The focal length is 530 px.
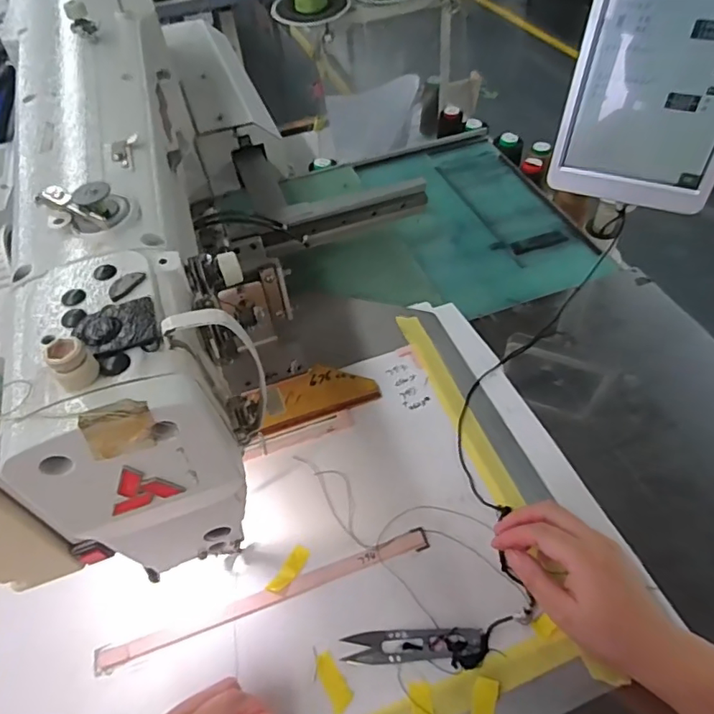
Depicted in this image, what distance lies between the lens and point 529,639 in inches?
15.71

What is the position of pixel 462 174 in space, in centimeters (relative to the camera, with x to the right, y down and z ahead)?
(15.9, -27.6, 80.2)

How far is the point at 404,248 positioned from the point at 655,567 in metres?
0.439

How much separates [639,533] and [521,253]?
0.372 m

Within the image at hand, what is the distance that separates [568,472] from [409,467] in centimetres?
14.1

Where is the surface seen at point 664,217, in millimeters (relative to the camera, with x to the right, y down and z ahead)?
(1134, -515, 1956)

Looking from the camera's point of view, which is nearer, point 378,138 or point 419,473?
point 419,473

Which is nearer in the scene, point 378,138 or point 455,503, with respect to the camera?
point 455,503

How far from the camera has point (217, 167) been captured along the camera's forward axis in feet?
2.489

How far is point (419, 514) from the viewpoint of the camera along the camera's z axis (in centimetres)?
46.6

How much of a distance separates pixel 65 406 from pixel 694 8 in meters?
0.549

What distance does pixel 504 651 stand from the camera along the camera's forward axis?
0.394 meters

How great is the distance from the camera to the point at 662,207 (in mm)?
514

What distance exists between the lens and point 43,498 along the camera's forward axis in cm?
26.5

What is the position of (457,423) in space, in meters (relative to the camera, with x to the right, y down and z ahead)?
(0.098, 0.065, 0.519)

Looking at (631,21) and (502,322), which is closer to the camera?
(631,21)

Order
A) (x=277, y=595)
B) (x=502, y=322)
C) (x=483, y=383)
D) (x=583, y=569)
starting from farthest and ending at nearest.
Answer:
1. (x=502, y=322)
2. (x=483, y=383)
3. (x=277, y=595)
4. (x=583, y=569)

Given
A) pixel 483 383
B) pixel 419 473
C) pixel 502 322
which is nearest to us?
pixel 419 473

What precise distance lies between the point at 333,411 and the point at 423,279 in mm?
214

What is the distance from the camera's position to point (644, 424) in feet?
1.672

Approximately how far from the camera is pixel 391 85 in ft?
2.990

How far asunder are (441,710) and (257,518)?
20.7 cm

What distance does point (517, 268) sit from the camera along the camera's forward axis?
66.3 centimetres
